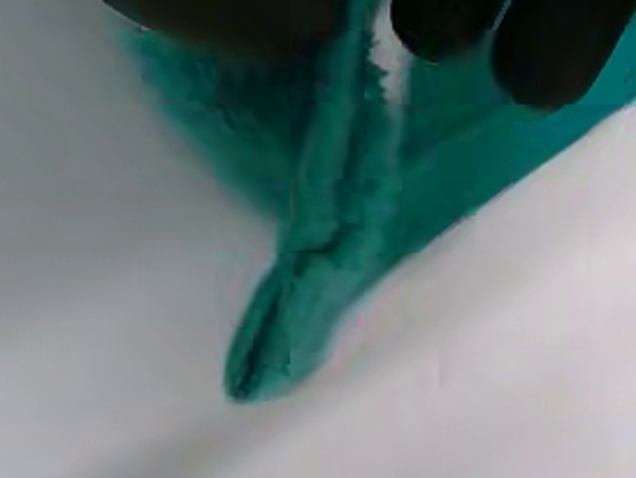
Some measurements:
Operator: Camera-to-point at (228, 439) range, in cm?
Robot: 19.6 centimetres
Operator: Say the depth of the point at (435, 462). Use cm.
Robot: 21.5 centimetres
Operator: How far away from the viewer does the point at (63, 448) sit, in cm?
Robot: 18.7 centimetres
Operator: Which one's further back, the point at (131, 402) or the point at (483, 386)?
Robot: the point at (483, 386)
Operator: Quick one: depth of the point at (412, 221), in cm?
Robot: 21.4 centimetres
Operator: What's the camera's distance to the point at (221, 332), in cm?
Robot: 19.8 centimetres
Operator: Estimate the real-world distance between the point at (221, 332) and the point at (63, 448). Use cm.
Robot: 3.7 centimetres
